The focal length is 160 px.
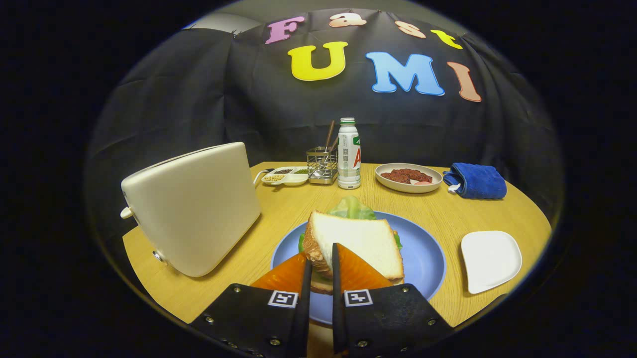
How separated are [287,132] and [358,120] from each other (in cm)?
36.1

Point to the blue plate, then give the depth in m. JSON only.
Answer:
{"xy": [423, 258], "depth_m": 0.167}

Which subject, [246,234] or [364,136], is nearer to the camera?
[246,234]

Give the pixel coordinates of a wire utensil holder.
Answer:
(322, 165)

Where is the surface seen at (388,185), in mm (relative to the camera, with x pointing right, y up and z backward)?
(168, 1, -400)

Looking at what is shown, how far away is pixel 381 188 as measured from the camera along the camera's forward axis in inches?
16.92

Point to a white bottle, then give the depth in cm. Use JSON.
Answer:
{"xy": [349, 154], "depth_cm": 39.8}

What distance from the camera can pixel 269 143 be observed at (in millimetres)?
834

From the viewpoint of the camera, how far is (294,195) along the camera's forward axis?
1.370 ft

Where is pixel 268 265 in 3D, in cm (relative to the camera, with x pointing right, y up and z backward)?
(-7.8, -13.1, -19.6)

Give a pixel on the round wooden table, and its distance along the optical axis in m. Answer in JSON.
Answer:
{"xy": [249, 268], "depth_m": 0.186}

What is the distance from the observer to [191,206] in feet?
0.465

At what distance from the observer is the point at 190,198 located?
14.1 centimetres

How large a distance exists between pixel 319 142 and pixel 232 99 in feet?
2.237

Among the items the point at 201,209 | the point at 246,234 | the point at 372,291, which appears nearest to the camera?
the point at 372,291

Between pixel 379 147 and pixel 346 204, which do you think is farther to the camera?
pixel 379 147

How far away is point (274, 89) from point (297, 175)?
606 millimetres

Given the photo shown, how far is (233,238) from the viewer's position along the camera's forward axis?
0.698ft

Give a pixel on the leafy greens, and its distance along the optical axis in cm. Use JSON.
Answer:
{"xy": [351, 208], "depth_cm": 27.0}

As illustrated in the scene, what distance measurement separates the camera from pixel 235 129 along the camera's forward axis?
85.3cm

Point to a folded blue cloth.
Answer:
(477, 181)

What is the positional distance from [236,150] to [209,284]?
0.237 meters

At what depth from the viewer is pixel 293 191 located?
44.7cm
